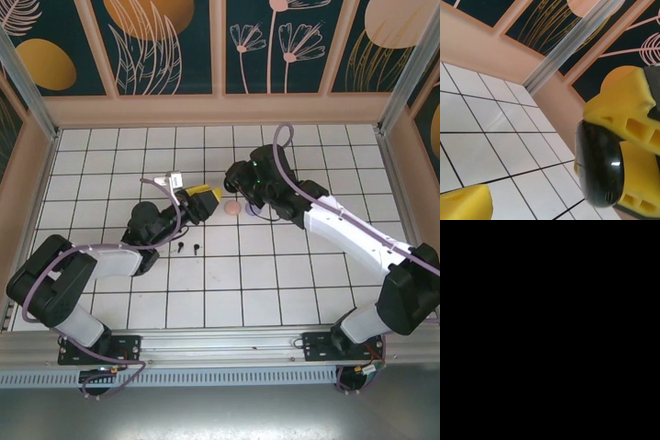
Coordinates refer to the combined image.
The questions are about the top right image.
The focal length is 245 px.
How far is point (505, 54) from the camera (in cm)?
68.0
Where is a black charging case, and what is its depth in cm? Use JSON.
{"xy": [597, 165], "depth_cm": 11.1}
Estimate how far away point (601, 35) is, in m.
0.78
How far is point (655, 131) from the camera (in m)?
0.12
